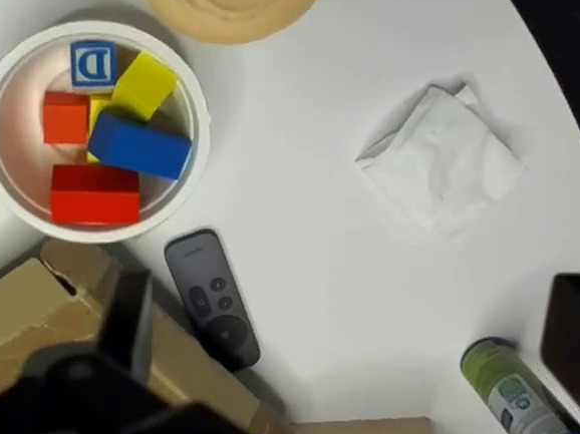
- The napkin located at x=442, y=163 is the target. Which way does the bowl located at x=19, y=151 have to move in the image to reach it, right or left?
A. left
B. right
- B
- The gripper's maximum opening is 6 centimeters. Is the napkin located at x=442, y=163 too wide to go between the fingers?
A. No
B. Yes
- B
